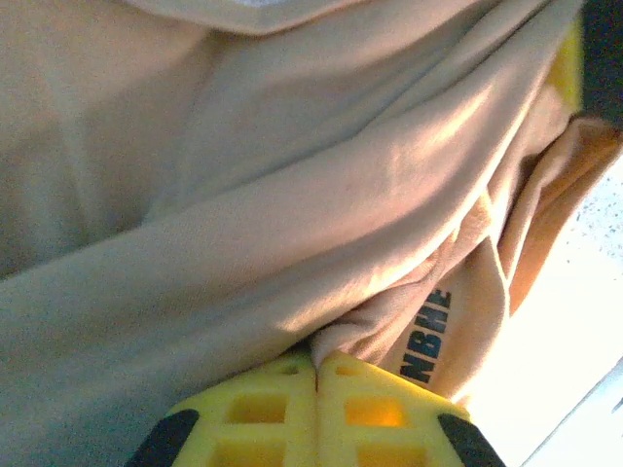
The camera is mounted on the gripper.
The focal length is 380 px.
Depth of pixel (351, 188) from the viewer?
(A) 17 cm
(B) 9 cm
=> B
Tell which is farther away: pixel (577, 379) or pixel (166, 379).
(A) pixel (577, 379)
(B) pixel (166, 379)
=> A
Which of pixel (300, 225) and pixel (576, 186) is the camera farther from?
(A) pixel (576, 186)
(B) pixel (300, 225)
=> A
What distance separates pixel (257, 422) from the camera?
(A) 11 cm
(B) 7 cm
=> B
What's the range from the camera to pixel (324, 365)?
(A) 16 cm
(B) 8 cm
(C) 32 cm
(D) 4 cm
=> B
